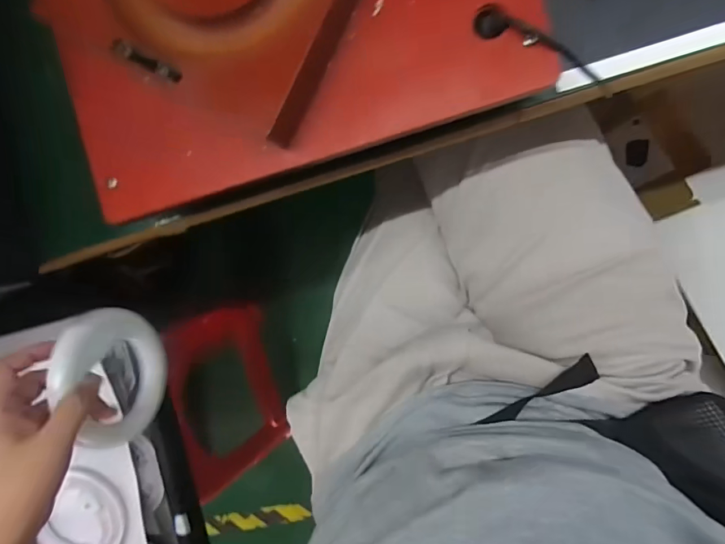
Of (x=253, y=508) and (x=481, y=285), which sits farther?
(x=253, y=508)

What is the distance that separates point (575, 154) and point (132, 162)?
1.099 feet

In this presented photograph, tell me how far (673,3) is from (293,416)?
451mm

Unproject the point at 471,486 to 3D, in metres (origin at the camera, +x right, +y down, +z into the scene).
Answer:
(0.074, 0.144, 0.287)

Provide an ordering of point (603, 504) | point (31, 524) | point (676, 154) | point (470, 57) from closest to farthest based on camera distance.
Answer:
point (470, 57) → point (603, 504) → point (31, 524) → point (676, 154)

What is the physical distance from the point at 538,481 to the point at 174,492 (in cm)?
48.9

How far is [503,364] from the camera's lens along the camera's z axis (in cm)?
36.6

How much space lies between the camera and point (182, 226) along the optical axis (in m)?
0.327

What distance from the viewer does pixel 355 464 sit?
0.399 meters

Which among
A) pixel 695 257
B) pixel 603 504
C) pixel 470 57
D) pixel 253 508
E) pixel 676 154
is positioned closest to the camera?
pixel 470 57

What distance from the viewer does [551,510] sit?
26.6 centimetres

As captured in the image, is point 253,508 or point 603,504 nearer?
point 603,504

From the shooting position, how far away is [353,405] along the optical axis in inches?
16.10

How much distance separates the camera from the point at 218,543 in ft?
3.583

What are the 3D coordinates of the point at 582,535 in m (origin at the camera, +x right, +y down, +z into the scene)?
(0.132, 0.158, 0.255)

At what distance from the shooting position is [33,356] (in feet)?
1.221

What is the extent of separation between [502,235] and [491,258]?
24mm

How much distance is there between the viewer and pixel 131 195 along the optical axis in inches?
10.67

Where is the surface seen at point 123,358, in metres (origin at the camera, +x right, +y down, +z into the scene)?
(-0.326, 0.118, 0.582)

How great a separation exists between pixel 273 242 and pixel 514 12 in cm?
90.3

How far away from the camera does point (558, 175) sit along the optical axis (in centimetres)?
35.4

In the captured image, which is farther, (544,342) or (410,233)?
(410,233)

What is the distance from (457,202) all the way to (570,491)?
0.771 ft
